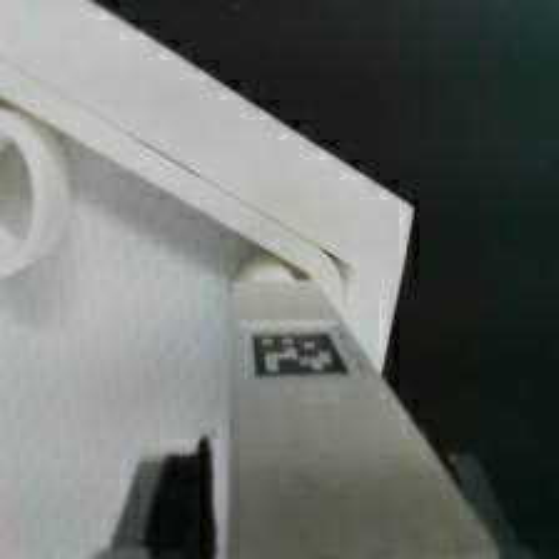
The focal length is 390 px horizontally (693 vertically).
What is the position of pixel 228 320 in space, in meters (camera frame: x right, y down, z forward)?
(-0.025, 0.012, 0.178)

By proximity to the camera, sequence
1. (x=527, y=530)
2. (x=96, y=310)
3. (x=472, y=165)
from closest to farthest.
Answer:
(x=96, y=310), (x=472, y=165), (x=527, y=530)

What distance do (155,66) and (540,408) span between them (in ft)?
0.684

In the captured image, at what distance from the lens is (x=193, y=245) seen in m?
0.173

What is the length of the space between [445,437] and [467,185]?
0.072 m

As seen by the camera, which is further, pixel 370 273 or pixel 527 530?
pixel 527 530

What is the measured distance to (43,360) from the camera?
0.168 m

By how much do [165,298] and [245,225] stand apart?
0.046 metres

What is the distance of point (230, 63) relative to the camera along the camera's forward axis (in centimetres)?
17.1

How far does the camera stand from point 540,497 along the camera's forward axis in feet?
0.696

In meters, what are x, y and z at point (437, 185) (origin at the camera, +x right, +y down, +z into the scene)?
(0.074, -0.024, 0.189)

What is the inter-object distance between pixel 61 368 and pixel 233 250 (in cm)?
7.8

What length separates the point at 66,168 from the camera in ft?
0.522

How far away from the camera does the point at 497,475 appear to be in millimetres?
207

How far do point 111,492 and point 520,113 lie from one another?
0.711 feet

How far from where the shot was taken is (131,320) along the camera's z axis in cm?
17.2

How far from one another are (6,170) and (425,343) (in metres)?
0.190

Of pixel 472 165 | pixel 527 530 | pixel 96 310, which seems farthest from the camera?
pixel 527 530

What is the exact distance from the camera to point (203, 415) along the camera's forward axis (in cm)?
18.0

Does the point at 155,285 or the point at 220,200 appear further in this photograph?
the point at 155,285

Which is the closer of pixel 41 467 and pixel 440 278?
pixel 41 467

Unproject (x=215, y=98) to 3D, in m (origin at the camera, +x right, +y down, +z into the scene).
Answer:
(-0.025, -0.036, 0.144)

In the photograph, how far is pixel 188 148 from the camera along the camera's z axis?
0.145 metres
